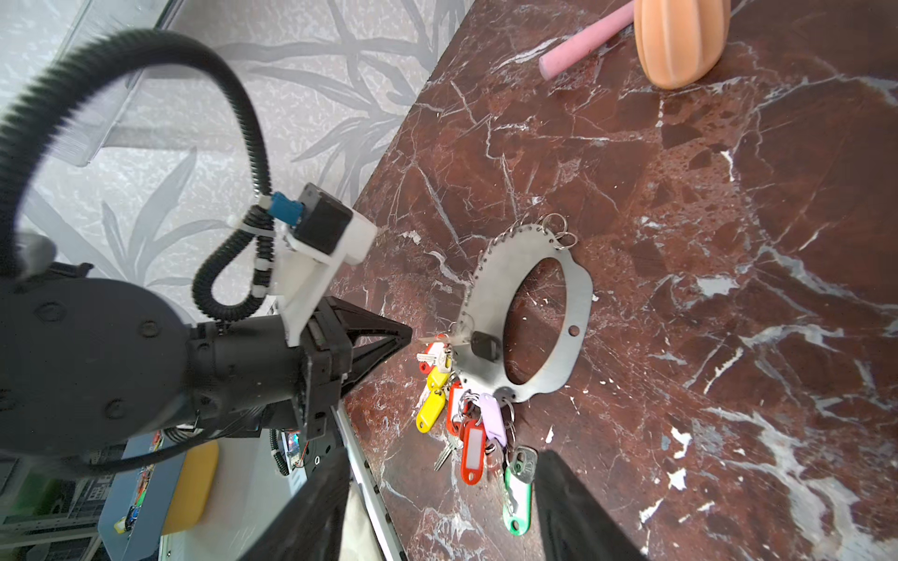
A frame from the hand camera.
- If the gripper moves 40 centimetres in the direction it points, is it still short of the yellow tag at (435, 404), or not?
= nope
- Would a 9 centimetres advance of the TCP along its approach vector fall short of the silver key at (453, 445)?
= yep
- Please report the distance between the lens and the pink handle at (559, 59). Give it in cm. Just the number.
= 35
- Alignment to the pink handle at (559, 59), two components please: lateral and vertical. Give it in cm. Just the number. Positive means right and up.
= [+14, +14]
